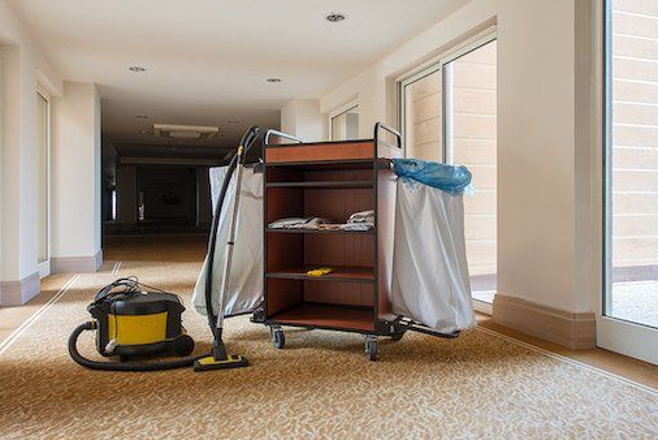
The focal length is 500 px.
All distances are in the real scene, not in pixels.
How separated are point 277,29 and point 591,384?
371cm

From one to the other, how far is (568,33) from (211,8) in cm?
266

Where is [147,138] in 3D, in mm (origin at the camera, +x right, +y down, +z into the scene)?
(-4526, -2029, 12211)

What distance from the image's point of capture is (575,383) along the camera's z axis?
240 centimetres

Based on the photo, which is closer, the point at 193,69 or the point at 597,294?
the point at 597,294

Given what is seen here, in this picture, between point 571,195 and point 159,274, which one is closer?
point 571,195

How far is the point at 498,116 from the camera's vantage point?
3.65 metres

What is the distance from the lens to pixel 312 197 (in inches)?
135

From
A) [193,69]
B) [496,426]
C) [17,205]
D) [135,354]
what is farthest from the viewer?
[193,69]

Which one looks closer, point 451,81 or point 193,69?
point 451,81

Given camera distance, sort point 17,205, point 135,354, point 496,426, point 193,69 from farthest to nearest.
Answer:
point 193,69, point 17,205, point 135,354, point 496,426

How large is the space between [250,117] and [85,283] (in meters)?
4.66

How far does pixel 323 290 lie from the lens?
135 inches

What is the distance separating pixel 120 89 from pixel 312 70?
9.19 ft

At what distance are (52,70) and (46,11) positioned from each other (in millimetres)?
1831

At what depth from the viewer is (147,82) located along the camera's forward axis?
638cm

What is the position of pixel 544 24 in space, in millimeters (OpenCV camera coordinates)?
(1389, -1265, 3220)

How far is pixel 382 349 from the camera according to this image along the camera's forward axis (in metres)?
2.97

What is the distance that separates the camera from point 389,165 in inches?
114

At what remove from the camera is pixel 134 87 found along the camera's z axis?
6673 mm

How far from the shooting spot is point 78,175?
6426 mm

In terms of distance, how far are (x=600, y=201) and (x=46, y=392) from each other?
3124 mm

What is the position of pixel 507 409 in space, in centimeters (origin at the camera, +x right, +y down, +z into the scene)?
(73, 78, 208)
